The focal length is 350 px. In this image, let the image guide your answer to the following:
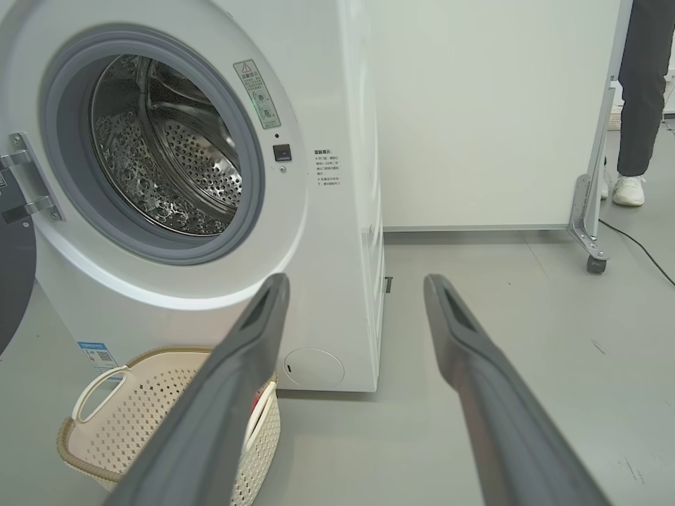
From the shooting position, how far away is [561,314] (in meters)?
0.80

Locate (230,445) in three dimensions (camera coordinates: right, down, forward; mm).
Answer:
(-21, 37, 64)

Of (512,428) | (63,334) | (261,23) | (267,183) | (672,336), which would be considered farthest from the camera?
(63,334)

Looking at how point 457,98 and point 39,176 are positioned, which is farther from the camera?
point 457,98

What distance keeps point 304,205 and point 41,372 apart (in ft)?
2.75

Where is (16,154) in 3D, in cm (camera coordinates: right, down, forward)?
(-46.6, -14.3, 49.8)

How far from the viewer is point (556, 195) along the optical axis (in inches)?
40.36

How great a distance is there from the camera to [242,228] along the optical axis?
1.687ft

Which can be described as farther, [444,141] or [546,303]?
[444,141]

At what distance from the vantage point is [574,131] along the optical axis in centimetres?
95.4

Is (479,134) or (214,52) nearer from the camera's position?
(214,52)

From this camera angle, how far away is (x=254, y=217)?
20.02 inches

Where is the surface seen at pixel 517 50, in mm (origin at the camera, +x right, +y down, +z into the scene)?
(464, -525, 903)

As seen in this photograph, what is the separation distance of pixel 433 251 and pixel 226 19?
3.023 ft

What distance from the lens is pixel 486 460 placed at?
0.201 ft

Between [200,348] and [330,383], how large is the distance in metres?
0.25

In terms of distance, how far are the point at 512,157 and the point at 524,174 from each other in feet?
0.22

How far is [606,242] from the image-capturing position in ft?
3.54

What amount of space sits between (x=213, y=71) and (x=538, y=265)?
0.98m

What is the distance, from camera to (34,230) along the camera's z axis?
52.0 cm

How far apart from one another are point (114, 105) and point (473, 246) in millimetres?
1058

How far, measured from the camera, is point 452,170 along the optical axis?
1.05 m

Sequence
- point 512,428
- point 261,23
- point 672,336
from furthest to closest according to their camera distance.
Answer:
point 672,336
point 261,23
point 512,428
